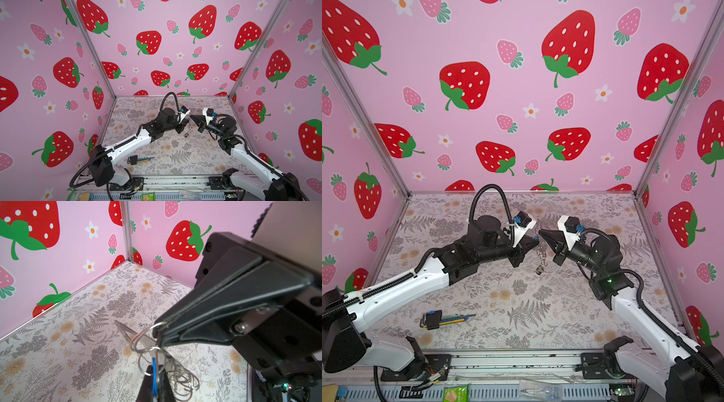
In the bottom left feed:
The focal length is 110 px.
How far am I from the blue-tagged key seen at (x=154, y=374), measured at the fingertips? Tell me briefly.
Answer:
Straight-line range from the fingertips to the blue-tagged key seen at (x=154, y=374): 1.6 cm.
